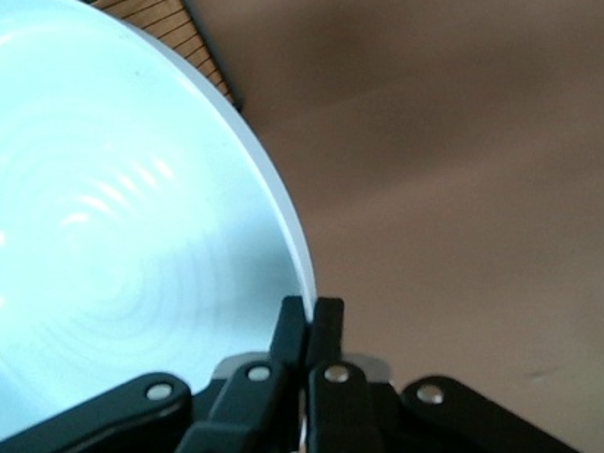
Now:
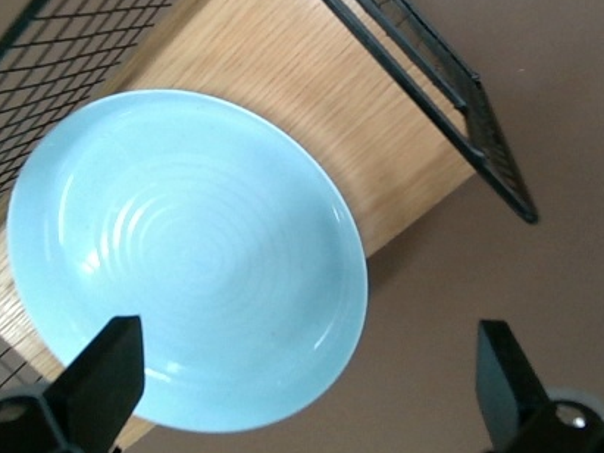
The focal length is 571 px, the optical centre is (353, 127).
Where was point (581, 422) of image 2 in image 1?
on the gripper
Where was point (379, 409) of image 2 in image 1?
hidden
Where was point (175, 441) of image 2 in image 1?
out of view
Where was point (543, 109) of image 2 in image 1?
[283, 133]
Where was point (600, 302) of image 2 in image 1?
hidden
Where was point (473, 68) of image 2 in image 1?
[244, 91]
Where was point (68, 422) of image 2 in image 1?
on the gripper
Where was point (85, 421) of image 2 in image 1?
on the gripper
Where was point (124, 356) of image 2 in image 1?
on the gripper
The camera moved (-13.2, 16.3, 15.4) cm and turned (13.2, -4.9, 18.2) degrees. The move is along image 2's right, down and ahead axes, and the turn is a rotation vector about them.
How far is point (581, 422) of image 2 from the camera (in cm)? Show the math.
Same point in image 1: it moves with the camera, so can't triangulate
Depth ~ 10.1 cm
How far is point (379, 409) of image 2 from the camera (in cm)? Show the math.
Same point in image 1: hidden, so can't triangulate
Depth ~ 49.4 cm
